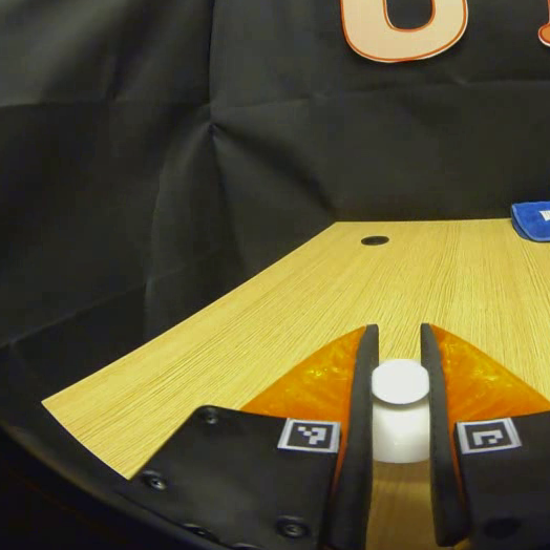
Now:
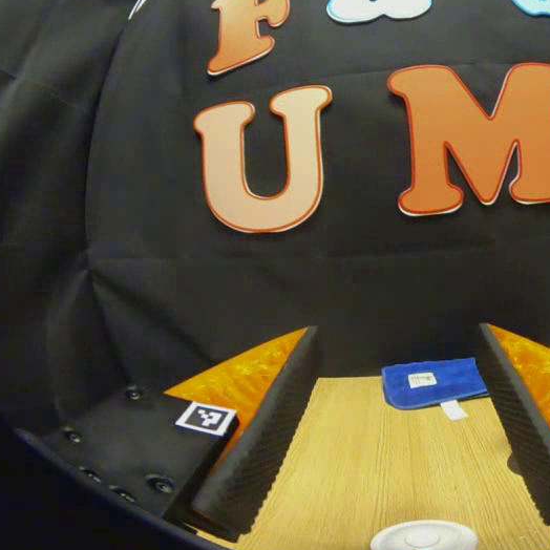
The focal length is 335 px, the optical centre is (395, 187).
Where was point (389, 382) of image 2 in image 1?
[523, 217]
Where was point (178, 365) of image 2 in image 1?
[298, 220]
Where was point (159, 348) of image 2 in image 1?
[278, 202]
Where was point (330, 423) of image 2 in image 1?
[471, 255]
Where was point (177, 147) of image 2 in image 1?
[308, 2]
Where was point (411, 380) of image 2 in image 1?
[544, 214]
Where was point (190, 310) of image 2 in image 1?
[321, 152]
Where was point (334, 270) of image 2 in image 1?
[477, 101]
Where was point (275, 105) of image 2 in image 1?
out of view
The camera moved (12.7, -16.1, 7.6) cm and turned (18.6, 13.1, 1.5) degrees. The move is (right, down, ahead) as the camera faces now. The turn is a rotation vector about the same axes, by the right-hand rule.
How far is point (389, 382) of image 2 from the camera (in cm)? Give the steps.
In image 1: (523, 217)
Lens distortion: too large to triangulate
Estimated depth ≈ 56.6 cm
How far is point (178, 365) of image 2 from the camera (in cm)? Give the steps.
In image 1: (298, 220)
Lens distortion: too large to triangulate
Estimated depth ≈ 58.9 cm
